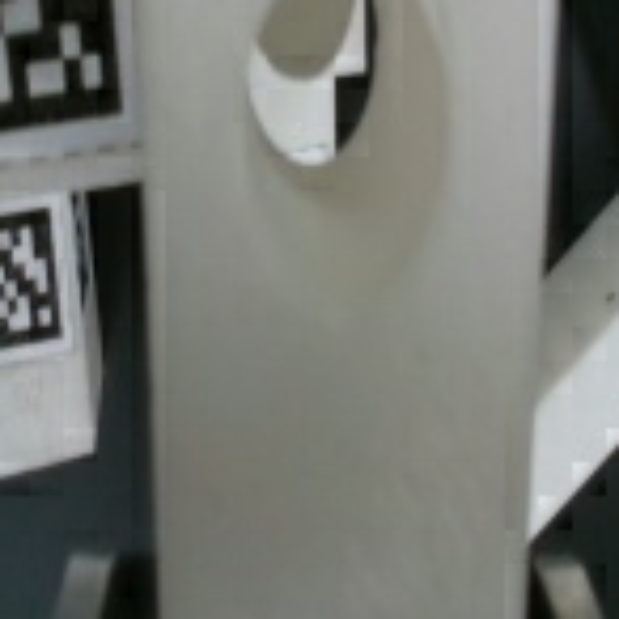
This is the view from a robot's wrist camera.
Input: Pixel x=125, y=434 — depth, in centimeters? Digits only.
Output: 21.1
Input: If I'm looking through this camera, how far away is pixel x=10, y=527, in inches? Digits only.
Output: 8.4
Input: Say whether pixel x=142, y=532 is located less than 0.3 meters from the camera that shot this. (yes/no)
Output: Yes
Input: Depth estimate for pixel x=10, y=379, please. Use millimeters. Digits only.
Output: 171
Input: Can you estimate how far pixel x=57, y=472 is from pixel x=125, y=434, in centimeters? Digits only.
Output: 2.3
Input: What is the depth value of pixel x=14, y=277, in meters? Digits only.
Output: 0.166
